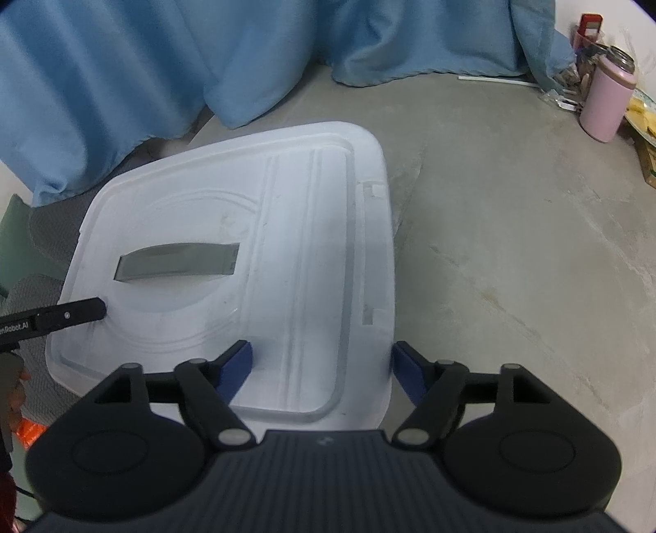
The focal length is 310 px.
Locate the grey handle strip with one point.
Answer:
(176, 263)

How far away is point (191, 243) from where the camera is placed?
0.612 feet

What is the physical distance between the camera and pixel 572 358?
25.4 cm

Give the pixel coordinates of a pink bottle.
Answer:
[607,103]

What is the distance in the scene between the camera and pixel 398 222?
1.244 feet

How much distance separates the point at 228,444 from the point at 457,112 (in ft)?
1.863

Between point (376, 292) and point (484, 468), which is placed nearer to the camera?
point (484, 468)

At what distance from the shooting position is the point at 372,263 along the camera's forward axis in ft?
0.491

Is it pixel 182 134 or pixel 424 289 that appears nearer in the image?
pixel 424 289

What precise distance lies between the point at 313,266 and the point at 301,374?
54 mm

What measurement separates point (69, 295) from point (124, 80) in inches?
24.88

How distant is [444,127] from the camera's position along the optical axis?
435 millimetres

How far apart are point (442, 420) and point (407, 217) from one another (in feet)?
1.133

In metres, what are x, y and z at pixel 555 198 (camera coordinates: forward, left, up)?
(0.339, -0.328, 0.114)

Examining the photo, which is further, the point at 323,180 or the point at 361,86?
the point at 361,86

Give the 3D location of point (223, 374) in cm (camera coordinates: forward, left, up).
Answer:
(10.0, 3.8, -3.5)

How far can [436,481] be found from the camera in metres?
0.041

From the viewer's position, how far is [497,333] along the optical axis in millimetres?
292

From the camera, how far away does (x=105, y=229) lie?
0.228m
